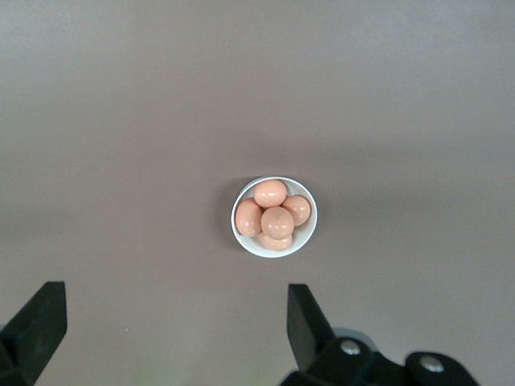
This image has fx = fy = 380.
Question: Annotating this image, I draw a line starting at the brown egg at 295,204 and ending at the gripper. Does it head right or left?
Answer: left

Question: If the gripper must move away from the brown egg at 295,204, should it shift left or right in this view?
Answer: left

